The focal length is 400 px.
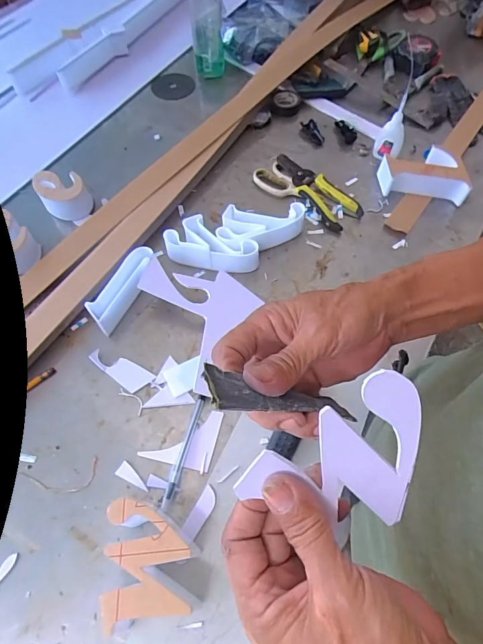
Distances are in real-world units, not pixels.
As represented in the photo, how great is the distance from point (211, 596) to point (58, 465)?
22.0 centimetres

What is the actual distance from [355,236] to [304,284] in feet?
0.409

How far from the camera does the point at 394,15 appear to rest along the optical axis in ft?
3.066

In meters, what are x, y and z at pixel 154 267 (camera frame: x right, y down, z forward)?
(-0.120, -0.075, 0.546)

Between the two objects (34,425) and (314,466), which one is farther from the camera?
(34,425)

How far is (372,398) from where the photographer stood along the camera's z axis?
209 millimetres

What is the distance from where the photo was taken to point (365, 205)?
2.120 feet

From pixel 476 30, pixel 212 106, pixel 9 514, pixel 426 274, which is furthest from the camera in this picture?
pixel 476 30

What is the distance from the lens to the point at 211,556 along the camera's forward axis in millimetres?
405

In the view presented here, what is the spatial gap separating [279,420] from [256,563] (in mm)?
79

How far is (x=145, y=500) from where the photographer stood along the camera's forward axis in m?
0.435

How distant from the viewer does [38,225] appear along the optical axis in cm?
63.7

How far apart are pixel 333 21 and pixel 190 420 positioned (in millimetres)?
877

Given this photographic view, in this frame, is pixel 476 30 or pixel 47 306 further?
pixel 476 30

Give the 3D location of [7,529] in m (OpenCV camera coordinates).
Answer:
(-0.250, 0.222, 0.422)

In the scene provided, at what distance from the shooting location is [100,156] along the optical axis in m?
0.691

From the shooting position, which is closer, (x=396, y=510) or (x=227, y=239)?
(x=396, y=510)

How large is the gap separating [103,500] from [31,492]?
0.270 ft

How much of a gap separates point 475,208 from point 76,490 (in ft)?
2.314

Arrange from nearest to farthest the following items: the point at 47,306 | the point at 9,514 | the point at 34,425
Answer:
the point at 9,514, the point at 34,425, the point at 47,306

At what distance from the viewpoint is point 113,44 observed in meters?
0.838

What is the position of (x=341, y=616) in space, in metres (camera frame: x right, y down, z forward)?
(0.044, 0.130, 0.175)

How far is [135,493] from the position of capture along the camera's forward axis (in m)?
0.438
